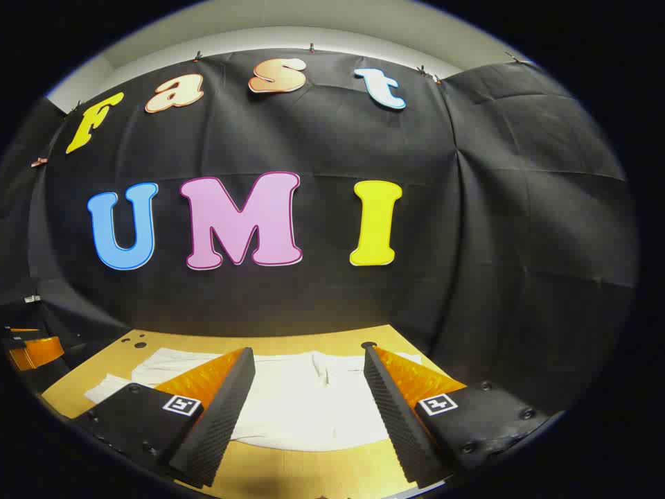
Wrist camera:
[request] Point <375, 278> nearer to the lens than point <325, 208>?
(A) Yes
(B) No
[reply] B
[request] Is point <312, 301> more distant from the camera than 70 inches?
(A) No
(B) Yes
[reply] A
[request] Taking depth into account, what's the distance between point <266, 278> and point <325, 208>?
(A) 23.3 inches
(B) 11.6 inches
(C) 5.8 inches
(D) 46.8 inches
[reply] B
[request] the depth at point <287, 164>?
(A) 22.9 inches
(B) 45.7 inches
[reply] A
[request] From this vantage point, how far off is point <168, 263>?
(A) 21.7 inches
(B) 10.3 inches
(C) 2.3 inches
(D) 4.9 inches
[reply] A
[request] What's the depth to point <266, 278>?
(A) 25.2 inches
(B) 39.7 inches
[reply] A
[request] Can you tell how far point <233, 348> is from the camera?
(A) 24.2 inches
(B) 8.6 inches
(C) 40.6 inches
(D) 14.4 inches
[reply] A
